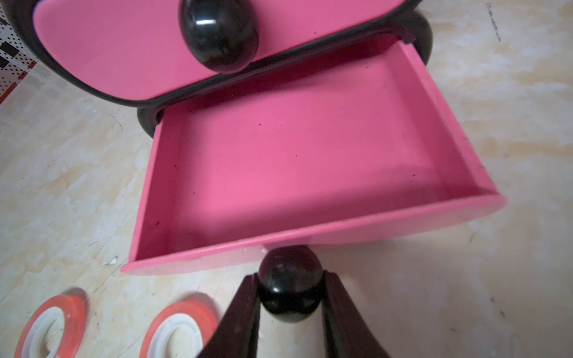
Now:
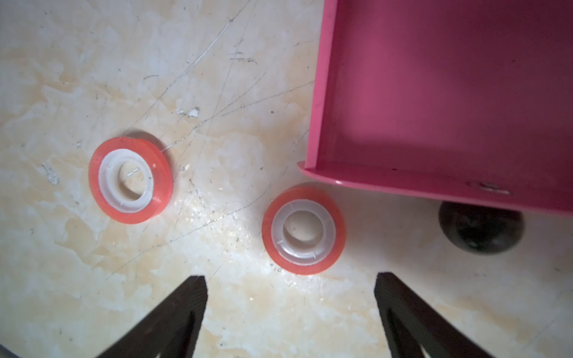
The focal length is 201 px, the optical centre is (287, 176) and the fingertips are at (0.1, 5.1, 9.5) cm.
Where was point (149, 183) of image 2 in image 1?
[60, 335]
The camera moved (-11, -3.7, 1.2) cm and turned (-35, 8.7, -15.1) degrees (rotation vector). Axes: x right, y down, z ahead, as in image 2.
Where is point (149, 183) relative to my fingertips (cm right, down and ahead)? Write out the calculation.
In image 1: (60, 335)
Lens distortion: small
Without the rotation = (60, 335) rotated by (35, -8.7, 15.1) degrees = (10, 138)
Disparity in x = 10 - 149 = -139 px
Pixels from centre = 10 - 287 = -277 px
Depth = (focal length * move right - pixels from centre * move ahead) / disparity = (201 * (-11) - (-277) * 1.2) / (-139) = (-2211 - (-332.4)) / (-139) = -1878.6 / (-139) = 13.5 cm
Right of the camera = (x - centre x) * depth / focal length = (149 - 287) * 13.5 / 201 = -9.3 cm
Down from the camera = (y - centre y) * depth / focal length = (183 - 176) * 13.5 / 201 = 0.5 cm
Offset = (right, down, depth) - fingertips = (-9.3, 0.5, 13.5) - (0.1, 5.1, 9.5) = (-9.4, -4.6, 4.0) cm
Between the fingers? no
